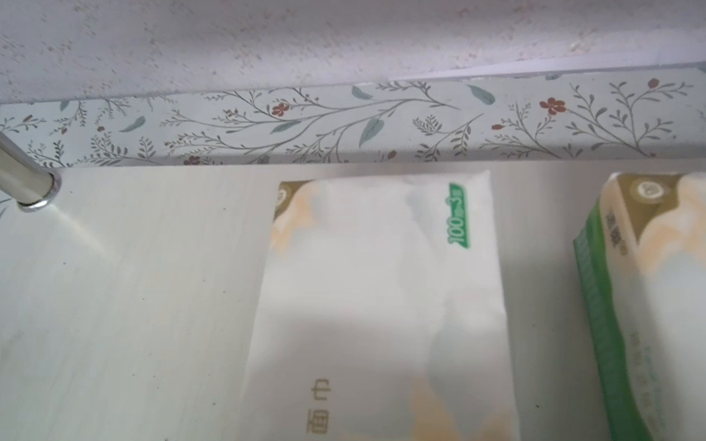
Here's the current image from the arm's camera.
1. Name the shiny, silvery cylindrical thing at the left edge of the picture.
a metal rod or tube
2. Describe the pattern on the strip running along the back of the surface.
It has a botanical print of thin branches, bluish-green leaves and small reddish flowers on a pale background.
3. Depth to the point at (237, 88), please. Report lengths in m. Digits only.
0.419
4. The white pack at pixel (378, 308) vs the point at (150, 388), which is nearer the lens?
white pack at pixel (378, 308)
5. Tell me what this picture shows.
Two mostly white packs that look like tissues, one with a green side, lie on a pale surface in front of a floral-patterned strip, with part of a metal tube at the left.
